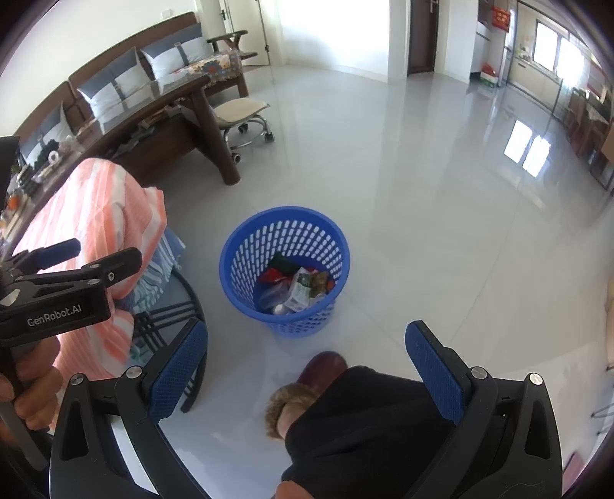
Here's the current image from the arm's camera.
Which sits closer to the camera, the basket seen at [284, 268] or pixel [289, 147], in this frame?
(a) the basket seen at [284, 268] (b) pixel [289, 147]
a
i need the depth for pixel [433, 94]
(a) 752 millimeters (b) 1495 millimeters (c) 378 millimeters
b
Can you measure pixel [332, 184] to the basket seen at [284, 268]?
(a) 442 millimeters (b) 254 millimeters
a
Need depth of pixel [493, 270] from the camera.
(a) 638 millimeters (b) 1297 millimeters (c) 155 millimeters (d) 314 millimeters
a
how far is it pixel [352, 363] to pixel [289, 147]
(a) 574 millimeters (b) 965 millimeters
b
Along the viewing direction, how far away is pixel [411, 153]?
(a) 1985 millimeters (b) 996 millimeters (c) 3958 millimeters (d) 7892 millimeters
b
